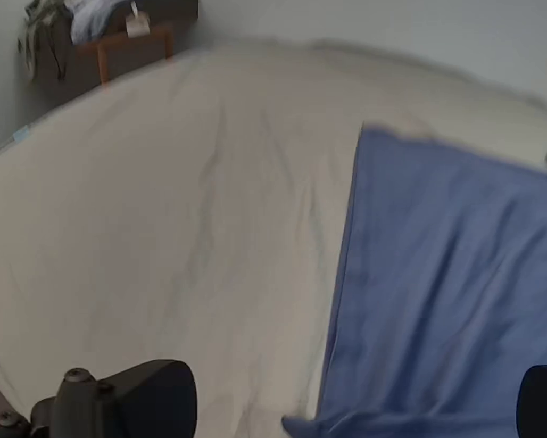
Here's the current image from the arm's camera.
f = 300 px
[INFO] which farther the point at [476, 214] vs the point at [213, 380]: the point at [476, 214]
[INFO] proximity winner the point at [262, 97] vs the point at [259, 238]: the point at [259, 238]
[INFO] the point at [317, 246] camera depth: 31.0 cm
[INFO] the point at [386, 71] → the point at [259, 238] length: 91.4 cm
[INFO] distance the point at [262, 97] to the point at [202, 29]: 114.8 cm
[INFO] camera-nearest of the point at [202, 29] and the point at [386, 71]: the point at [386, 71]
